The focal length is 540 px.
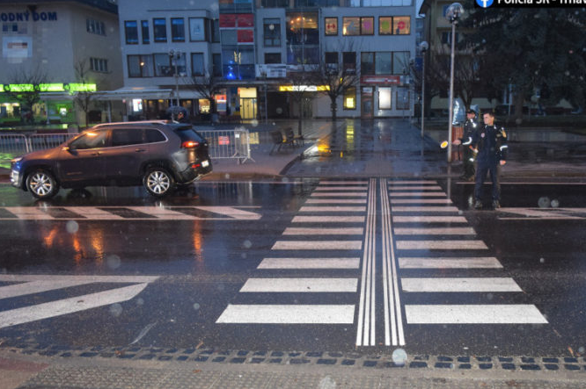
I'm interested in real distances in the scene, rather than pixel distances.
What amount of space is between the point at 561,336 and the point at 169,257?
5628 millimetres

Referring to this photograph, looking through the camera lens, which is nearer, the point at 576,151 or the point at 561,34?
the point at 576,151

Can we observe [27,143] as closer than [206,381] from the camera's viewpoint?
No

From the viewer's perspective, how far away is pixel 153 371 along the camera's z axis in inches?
189

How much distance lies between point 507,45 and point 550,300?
3466 cm

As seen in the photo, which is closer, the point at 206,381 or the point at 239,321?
the point at 206,381

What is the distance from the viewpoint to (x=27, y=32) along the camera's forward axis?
54707 millimetres

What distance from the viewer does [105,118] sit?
53.8 metres

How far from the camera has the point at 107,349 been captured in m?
5.30

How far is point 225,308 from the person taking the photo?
6255 mm

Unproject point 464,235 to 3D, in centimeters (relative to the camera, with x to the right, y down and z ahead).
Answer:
(298, 72, 933)

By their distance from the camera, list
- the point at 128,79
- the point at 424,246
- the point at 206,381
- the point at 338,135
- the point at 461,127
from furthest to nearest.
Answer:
the point at 128,79
the point at 338,135
the point at 461,127
the point at 424,246
the point at 206,381

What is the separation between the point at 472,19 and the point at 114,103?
128 feet

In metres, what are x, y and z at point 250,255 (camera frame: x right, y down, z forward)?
(-0.66, 0.96, 8.41)

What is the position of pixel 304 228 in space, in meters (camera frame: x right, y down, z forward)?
(0.22, 0.65, 10.14)

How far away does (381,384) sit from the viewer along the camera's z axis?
4.47 m

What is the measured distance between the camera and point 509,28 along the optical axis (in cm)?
3662

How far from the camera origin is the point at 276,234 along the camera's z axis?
982 cm

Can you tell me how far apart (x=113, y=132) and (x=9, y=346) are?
9340mm

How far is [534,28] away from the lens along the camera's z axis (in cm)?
3608

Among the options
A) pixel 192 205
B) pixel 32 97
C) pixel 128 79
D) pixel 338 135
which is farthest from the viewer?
pixel 128 79

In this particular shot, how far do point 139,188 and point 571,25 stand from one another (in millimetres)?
33459

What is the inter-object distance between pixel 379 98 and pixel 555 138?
101ft
